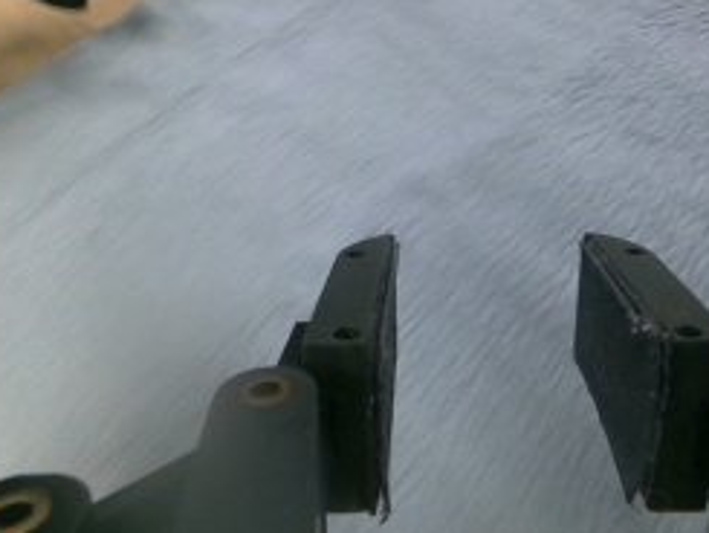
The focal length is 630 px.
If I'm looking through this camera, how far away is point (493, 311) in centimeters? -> 17.1
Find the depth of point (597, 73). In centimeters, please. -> 20.8
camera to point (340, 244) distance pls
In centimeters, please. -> 20.7
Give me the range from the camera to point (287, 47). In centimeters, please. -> 28.5
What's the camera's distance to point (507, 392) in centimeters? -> 15.8
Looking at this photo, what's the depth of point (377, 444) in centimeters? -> 7.8
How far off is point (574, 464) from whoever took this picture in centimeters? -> 14.2
